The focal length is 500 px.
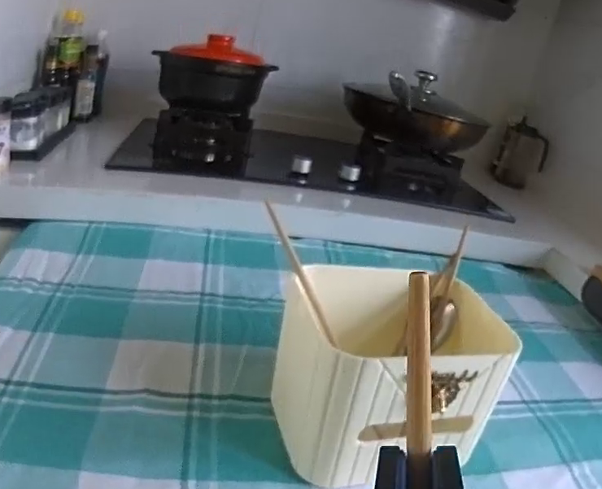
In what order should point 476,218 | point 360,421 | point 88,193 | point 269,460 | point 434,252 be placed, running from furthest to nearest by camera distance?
point 476,218
point 434,252
point 88,193
point 269,460
point 360,421

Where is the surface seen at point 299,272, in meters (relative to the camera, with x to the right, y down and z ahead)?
(-0.001, 0.022, 0.387)

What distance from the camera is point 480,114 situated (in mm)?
1325

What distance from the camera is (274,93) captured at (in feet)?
4.05

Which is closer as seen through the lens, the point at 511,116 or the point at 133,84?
the point at 133,84

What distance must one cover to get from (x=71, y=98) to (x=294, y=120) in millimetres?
560

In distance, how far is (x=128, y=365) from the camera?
0.44 m

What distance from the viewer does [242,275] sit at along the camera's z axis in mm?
640

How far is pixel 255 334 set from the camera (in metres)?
0.52

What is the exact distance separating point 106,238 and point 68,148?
29.8 cm

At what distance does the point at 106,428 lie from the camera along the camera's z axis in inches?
14.41

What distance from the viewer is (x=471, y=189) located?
1.07m

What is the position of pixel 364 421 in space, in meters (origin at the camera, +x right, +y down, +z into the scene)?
(0.041, 0.118, 0.321)

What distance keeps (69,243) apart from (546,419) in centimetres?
63.1

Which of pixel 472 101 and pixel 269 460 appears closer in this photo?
pixel 269 460

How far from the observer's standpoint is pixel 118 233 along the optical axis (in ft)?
2.23

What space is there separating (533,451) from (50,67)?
1.10 meters

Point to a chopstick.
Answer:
(418, 398)
